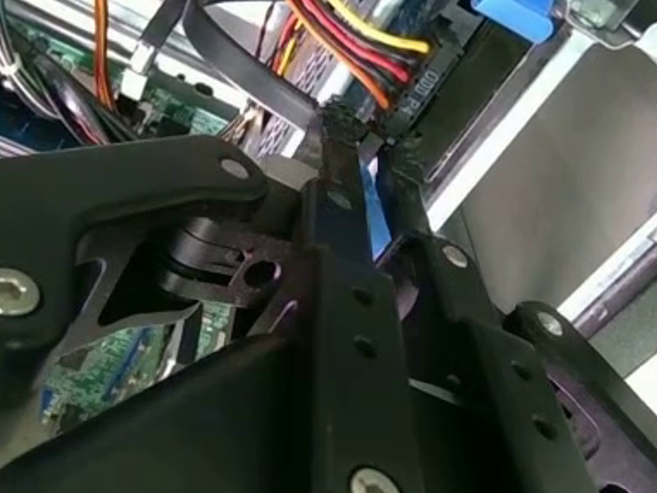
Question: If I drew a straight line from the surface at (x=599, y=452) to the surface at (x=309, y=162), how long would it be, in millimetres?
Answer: 73 millimetres

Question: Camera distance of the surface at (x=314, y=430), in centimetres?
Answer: 6.9 centimetres

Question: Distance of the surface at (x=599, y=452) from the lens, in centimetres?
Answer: 10.6 centimetres

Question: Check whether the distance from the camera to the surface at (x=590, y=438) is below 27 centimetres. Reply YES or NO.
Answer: YES

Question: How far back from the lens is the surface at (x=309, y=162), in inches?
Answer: 5.4 inches

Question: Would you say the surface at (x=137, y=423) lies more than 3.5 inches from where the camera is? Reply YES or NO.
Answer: NO

